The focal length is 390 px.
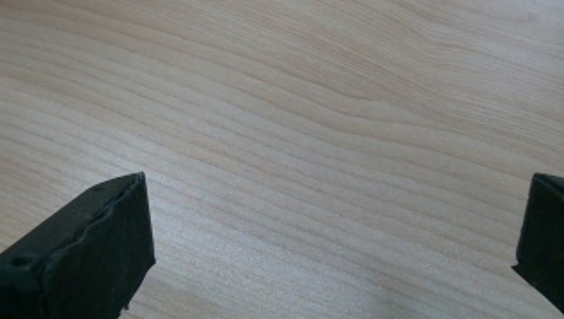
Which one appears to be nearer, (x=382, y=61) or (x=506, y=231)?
(x=506, y=231)

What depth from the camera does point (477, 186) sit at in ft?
0.516

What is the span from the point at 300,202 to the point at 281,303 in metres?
0.038

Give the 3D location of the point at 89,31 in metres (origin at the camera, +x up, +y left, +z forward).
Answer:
(0.059, 0.088, 0.180)

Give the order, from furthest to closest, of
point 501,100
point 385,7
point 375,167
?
point 385,7
point 501,100
point 375,167

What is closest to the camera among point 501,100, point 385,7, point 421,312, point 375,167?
point 421,312

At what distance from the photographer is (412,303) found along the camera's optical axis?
134mm

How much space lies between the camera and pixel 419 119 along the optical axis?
0.560ft

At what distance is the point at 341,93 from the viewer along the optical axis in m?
0.174

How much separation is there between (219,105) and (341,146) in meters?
0.055

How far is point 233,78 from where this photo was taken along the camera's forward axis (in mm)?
173

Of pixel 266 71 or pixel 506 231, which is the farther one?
pixel 266 71

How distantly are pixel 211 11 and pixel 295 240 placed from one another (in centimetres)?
12.0

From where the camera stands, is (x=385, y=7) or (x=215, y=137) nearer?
(x=215, y=137)

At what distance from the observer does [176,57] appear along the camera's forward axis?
0.579ft

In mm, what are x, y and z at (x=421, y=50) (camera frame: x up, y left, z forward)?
(55, -70, 190)

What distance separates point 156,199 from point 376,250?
0.084 m

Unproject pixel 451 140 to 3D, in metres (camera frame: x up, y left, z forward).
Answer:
(0.008, -0.075, 0.167)

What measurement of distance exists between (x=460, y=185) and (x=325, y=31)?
9.7 cm

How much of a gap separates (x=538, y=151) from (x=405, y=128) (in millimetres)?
62

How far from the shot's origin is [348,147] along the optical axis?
6.36 inches

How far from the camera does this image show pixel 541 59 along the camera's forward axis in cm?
19.3

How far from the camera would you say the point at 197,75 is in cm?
17.3
